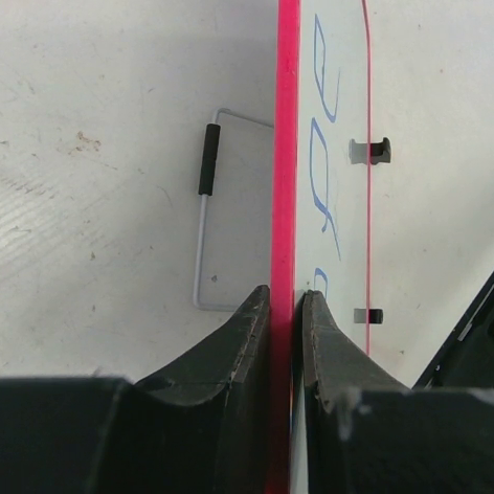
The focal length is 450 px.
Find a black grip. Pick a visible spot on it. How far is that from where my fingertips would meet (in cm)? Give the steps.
Where the fingertips would meet: pixel (287, 300), depth ≈ 14.9 cm
Black grip: pixel (211, 133), depth ≈ 34.1 cm
Ahead = object depth − fingertip depth = 34.1 − 14.9 = 19.2 cm
Right of the fingertips ≈ -6.4 cm
Down from the fingertips ≈ -10.4 cm
Total distance = √(ahead² + right² + down²) = √(19.2² + (-6.4)² + (-10.4)²) = 22.8 cm
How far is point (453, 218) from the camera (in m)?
0.50
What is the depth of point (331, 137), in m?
0.19
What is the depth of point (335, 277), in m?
0.21
